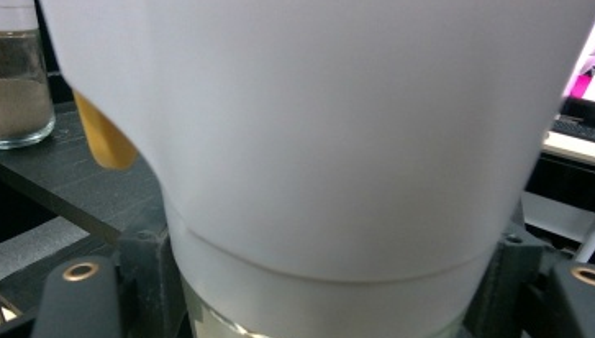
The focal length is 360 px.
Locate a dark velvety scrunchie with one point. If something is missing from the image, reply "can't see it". can't see it
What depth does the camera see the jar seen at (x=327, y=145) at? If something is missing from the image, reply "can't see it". About 4 centimetres.
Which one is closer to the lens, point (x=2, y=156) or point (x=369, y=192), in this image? Point (x=369, y=192).
